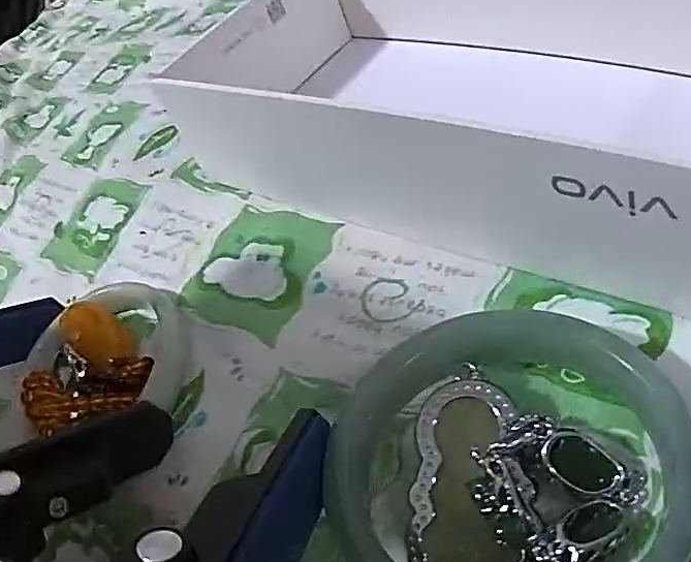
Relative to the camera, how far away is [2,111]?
0.384 meters

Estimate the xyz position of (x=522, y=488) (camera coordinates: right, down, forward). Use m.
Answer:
(0.031, 0.039, 0.110)

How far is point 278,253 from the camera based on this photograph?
0.191 meters

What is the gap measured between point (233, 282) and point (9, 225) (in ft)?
0.505

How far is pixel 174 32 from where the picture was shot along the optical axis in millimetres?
342

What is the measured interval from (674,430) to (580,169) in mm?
53

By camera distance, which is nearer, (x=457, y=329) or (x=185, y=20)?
(x=457, y=329)

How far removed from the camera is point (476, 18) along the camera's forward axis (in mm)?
217

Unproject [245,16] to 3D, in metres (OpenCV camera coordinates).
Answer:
(-0.040, -0.094, 0.215)

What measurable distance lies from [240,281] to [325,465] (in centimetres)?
8.4

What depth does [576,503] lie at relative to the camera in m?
0.107

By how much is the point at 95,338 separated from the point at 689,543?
0.161 m

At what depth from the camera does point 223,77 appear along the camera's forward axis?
21.2cm

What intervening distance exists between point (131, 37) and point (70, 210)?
0.547ft

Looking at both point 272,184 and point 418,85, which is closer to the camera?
point 272,184

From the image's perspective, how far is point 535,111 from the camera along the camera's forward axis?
19.2cm

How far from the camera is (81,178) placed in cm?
27.0

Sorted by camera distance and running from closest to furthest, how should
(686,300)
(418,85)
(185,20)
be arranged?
(686,300)
(418,85)
(185,20)

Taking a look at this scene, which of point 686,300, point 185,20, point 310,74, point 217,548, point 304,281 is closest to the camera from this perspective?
point 217,548

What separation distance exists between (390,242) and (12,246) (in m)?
0.185

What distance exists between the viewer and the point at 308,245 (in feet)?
0.617

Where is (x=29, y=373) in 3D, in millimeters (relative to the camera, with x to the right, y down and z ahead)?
(-99, 28, 176)
